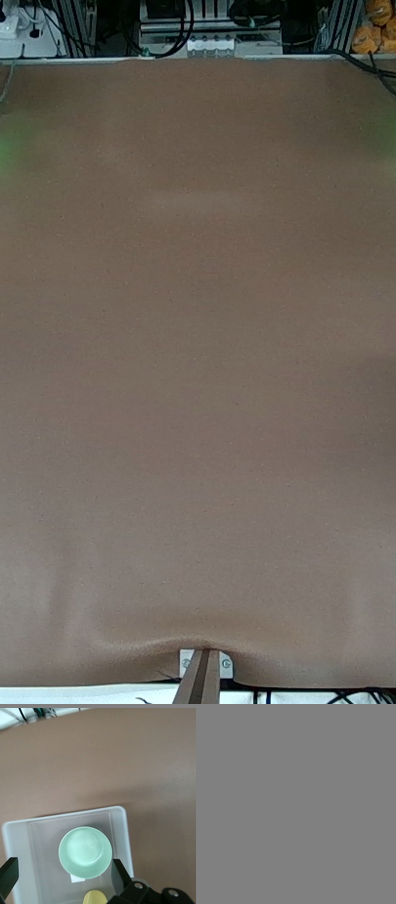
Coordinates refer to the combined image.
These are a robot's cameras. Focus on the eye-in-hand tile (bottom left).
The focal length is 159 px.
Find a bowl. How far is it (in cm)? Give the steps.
Location: (85, 852)
Edge pixels: (60, 861), (110, 844)
Size in pixels = sqrt((110 - 60)**2 + (861 - 844)**2) = 53 px
True size ~ 12.4 cm
Depth = focal length * true size / size in pixels = 159 * 12.4 / 53 = 37.2 cm
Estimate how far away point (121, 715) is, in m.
0.388
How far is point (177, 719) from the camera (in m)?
0.379
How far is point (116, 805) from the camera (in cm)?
39.3
